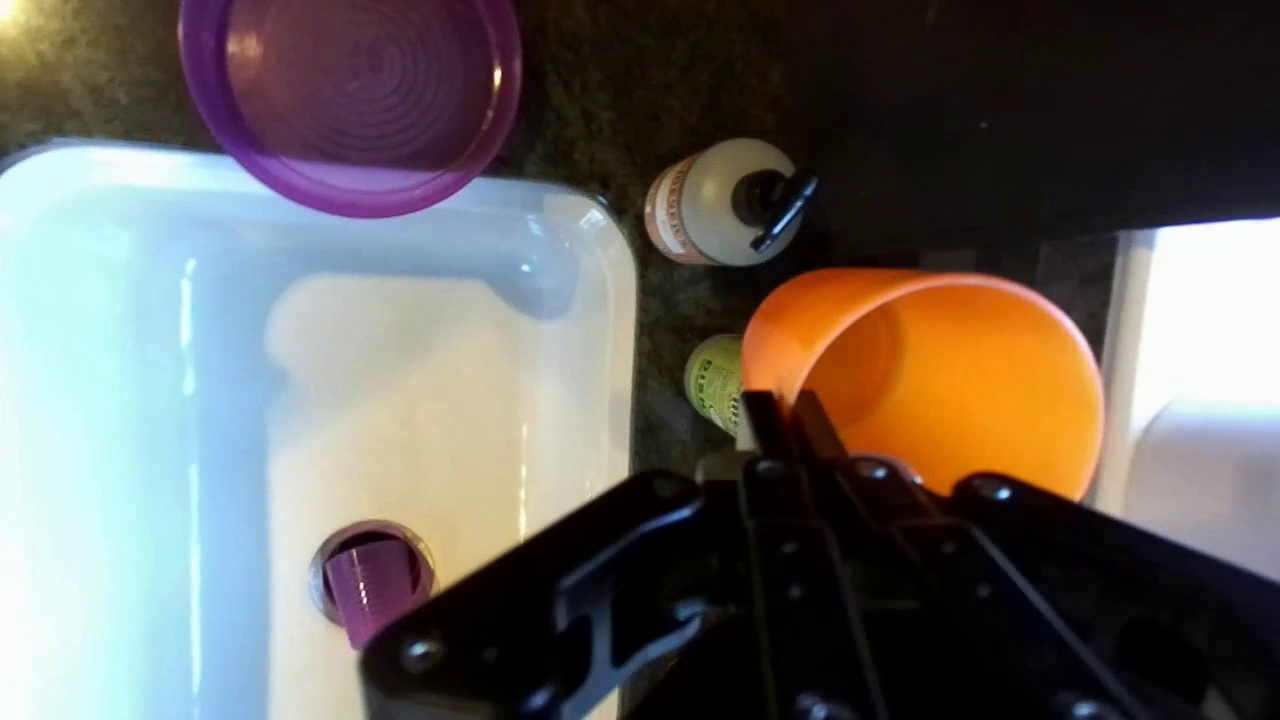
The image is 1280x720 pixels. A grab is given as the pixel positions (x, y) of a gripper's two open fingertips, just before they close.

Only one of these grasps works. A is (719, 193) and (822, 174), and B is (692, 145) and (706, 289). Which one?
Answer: A

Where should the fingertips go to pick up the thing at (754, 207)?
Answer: [[762, 136], [776, 279]]

